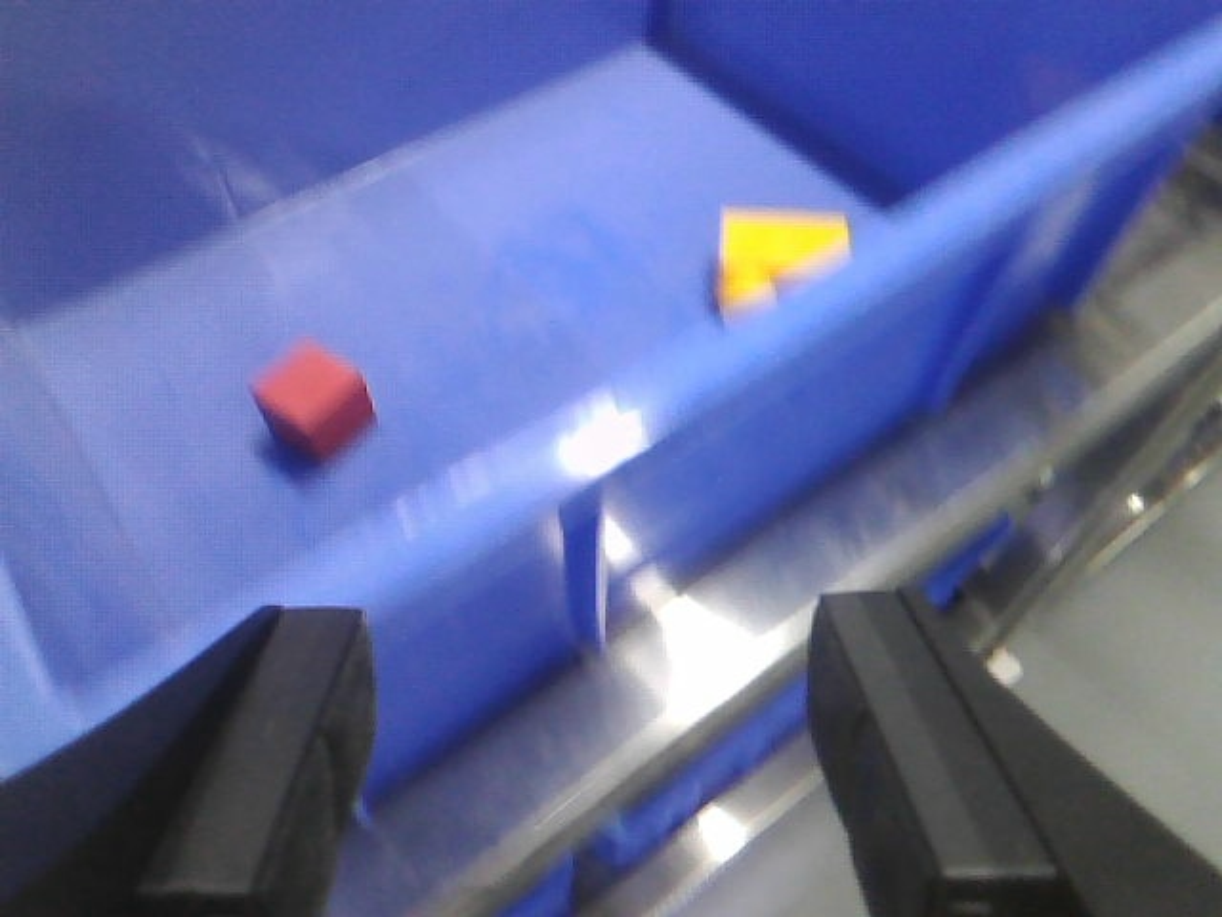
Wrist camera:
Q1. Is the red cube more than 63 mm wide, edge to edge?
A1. No

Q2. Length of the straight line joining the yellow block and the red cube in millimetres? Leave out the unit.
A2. 229

